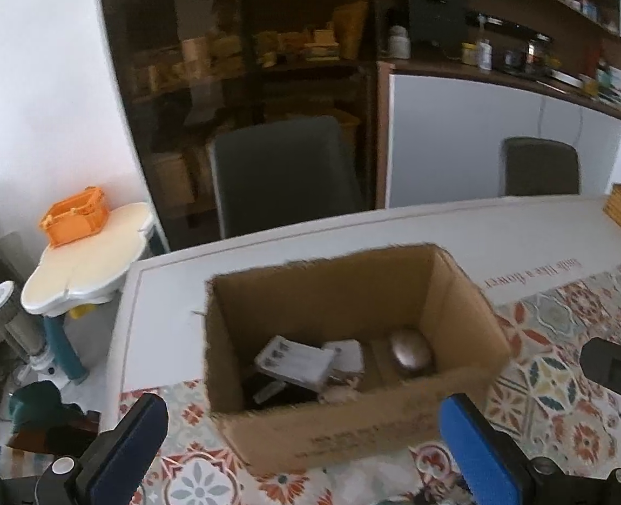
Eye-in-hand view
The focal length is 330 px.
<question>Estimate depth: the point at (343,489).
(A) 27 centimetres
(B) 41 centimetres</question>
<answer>A</answer>
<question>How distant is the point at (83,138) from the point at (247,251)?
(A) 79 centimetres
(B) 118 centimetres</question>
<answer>B</answer>
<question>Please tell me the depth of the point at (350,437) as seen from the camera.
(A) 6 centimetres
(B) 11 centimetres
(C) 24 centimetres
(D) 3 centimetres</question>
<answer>C</answer>
